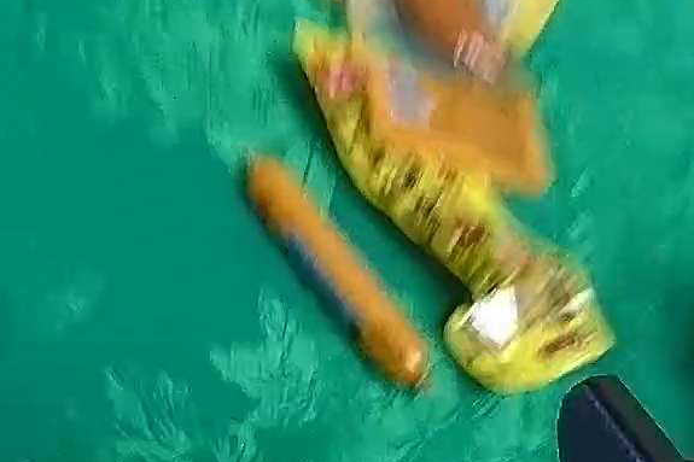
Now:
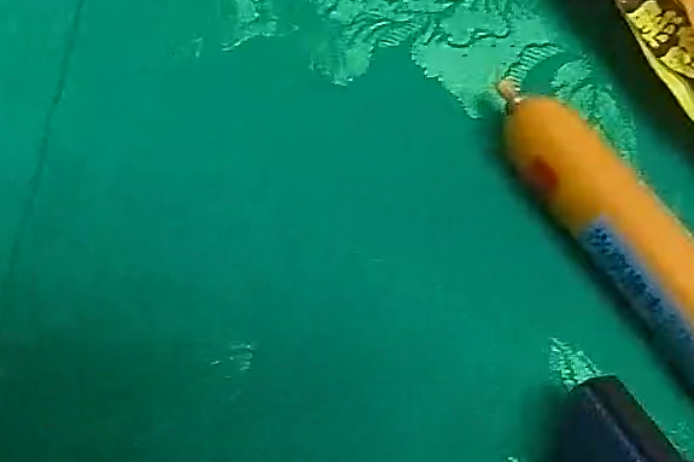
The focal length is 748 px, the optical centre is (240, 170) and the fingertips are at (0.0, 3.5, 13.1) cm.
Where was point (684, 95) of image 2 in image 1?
[356, 166]
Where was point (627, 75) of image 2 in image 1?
[333, 152]
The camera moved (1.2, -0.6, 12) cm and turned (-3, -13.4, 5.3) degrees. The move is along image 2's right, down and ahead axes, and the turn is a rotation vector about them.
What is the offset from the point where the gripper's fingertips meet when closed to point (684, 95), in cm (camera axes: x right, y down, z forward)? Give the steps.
In image 1: (356, 166)
Lens distortion: too large to triangulate
Depth by eye ≈ 13.7 cm
Right of the camera ≈ 9.4 cm
Down from the camera ≈ -1.6 cm
Offset = (right, down, depth) - fingertips = (9.4, -1.6, 13.7) - (0.0, 3.5, 13.1) = (9.4, -5.1, 0.6) cm
Would the fingertips close on that exact spot? no
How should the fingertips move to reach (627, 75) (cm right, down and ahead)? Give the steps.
In image 1: (333, 152)
Lens distortion: too large to triangulate
Depth by eye ≈ 15.5 cm
Right of the camera ≈ 8.9 cm
Down from the camera ≈ -2.2 cm
Offset = (right, down, depth) - fingertips = (8.9, -2.2, 15.5) - (0.0, 3.5, 13.1) = (8.9, -5.7, 2.4) cm
Would the fingertips close on that exact spot? no
